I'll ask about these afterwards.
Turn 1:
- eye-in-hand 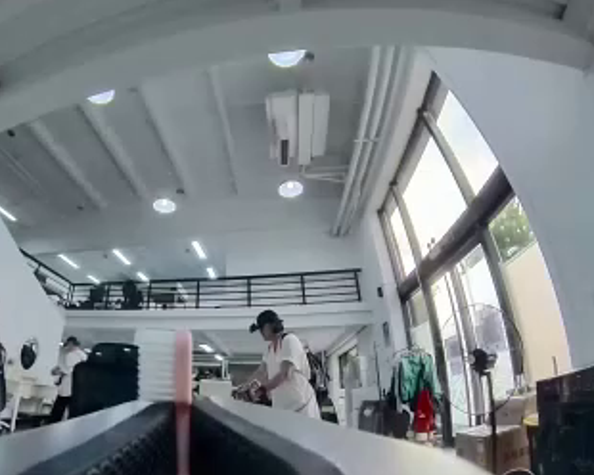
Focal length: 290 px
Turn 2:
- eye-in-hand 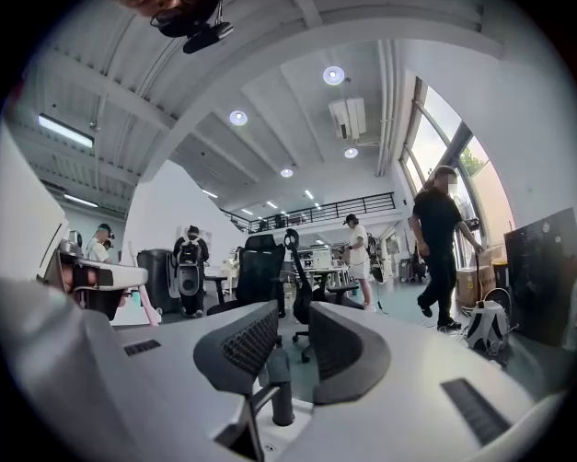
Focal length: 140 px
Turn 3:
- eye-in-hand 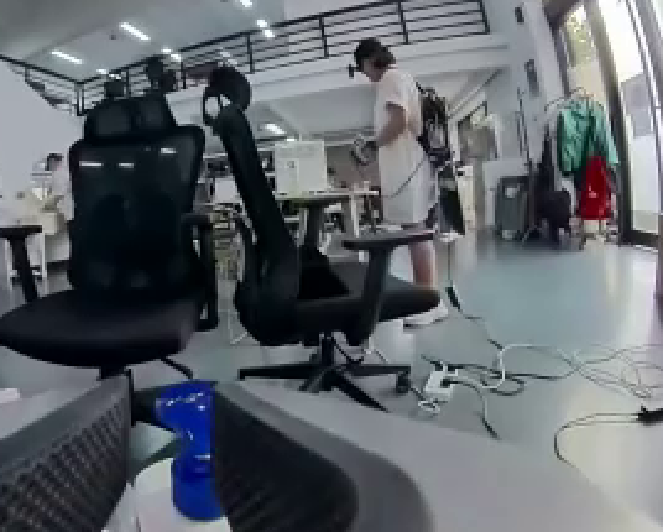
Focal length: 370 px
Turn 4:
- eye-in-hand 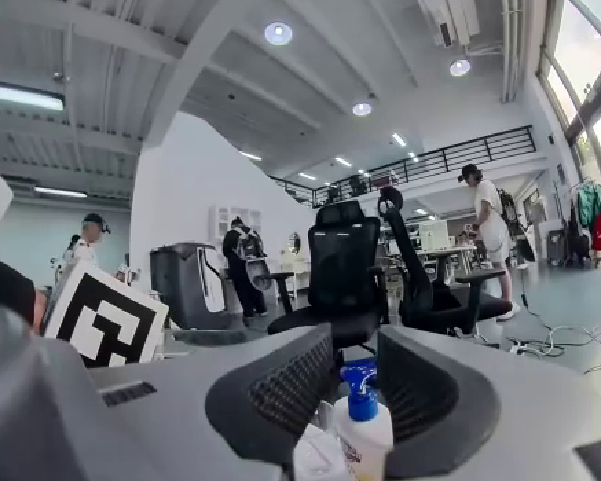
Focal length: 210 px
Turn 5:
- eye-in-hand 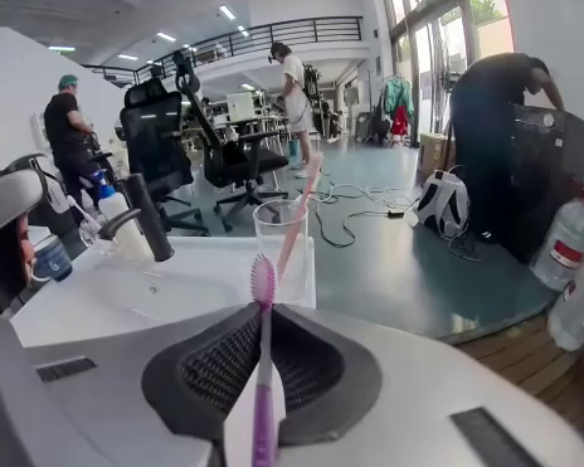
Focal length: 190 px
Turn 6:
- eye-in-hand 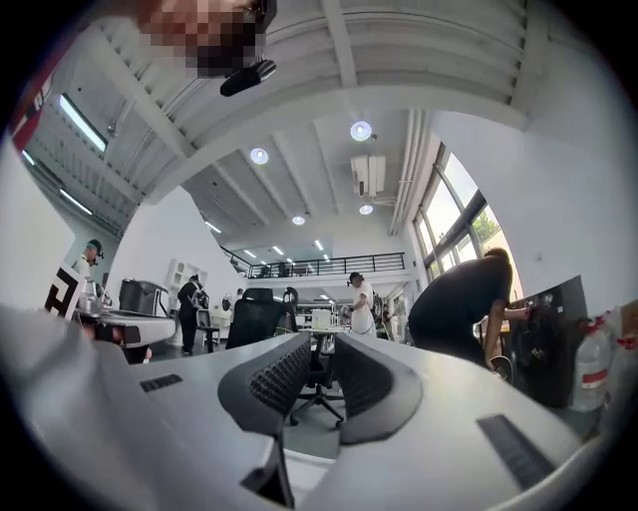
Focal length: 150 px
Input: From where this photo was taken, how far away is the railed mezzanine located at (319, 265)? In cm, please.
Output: about 732 centimeters
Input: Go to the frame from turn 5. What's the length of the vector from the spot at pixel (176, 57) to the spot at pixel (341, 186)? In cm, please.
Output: about 753 centimeters
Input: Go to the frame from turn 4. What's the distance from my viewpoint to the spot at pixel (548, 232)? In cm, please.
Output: about 276 centimeters
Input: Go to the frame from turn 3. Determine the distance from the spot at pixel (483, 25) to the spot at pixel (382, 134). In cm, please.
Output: about 494 centimeters
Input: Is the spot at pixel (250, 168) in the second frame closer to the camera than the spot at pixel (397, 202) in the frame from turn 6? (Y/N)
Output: N
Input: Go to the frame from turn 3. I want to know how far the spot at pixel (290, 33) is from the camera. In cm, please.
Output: about 572 centimeters
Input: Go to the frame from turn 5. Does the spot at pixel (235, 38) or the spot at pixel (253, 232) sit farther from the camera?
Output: the spot at pixel (235, 38)
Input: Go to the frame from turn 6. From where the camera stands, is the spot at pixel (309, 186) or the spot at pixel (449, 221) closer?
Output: the spot at pixel (449, 221)
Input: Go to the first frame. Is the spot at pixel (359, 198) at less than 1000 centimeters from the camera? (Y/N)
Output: Y
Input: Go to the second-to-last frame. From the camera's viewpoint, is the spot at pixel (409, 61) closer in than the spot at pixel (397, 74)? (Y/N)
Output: Y
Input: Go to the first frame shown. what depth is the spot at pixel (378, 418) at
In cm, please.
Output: about 475 centimeters
